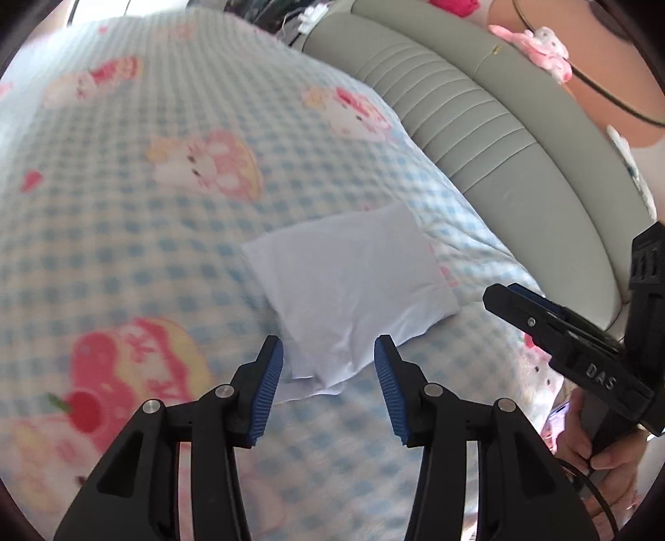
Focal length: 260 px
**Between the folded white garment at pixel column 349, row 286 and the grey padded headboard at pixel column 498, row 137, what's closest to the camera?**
The folded white garment, I think.

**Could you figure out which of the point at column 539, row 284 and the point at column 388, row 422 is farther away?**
The point at column 539, row 284, I'd say.

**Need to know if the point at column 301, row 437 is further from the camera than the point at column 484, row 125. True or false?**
False.

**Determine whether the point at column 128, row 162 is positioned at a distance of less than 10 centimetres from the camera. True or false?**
False.

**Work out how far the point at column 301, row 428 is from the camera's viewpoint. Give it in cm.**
About 18.4 centimetres.

